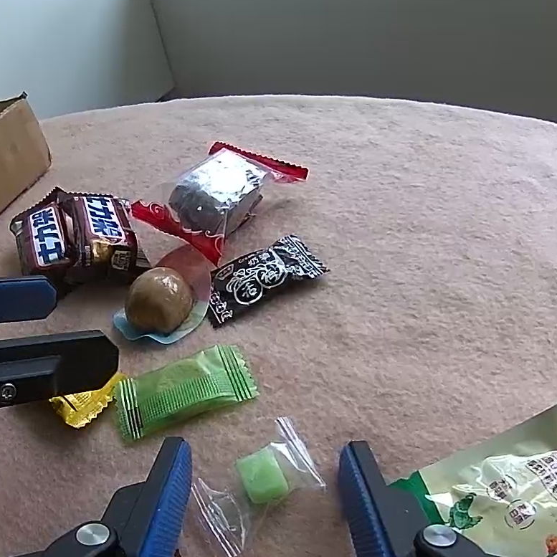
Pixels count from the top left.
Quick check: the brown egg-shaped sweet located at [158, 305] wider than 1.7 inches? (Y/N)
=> N
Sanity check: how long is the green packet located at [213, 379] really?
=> Approximately 1.9 inches
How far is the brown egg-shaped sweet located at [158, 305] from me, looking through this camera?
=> Approximately 6.4 inches
